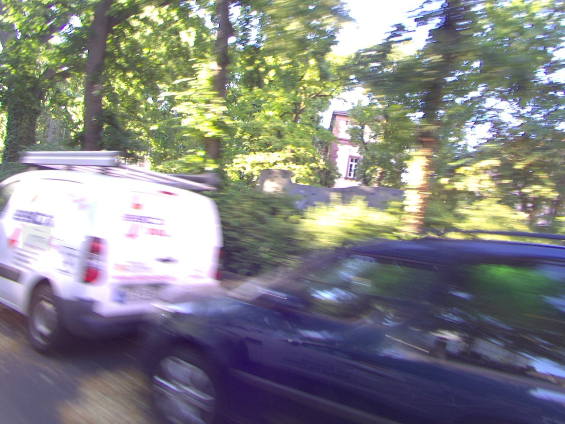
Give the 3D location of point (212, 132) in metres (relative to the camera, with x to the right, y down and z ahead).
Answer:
(-1.61, -1.78, 8.27)

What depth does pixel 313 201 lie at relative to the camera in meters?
17.6

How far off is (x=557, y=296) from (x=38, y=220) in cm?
447

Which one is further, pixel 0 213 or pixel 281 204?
pixel 281 204

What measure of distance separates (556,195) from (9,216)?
14926 millimetres

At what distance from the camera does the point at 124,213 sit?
3528 millimetres

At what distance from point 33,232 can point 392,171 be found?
25393 millimetres

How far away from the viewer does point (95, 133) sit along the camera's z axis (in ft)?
38.9

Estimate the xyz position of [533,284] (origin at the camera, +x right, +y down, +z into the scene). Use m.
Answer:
(1.27, 0.35, 1.68)

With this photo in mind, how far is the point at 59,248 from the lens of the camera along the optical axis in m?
3.45

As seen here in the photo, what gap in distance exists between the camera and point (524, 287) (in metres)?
1.61

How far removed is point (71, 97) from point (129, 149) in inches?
149

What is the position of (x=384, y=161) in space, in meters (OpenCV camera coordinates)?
(6.44, -3.02, 21.59)

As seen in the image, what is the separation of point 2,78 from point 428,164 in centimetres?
1211

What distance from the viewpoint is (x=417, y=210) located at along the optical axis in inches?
261

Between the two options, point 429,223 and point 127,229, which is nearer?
point 127,229

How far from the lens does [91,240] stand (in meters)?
3.25

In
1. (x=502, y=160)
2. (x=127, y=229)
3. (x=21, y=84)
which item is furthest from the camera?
(x=21, y=84)

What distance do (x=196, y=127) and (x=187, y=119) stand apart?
460mm

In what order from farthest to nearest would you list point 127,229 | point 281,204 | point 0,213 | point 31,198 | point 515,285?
point 281,204
point 0,213
point 31,198
point 127,229
point 515,285

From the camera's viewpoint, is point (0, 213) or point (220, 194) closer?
point (0, 213)

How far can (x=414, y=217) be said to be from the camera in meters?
6.63

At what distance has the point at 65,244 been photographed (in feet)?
11.2
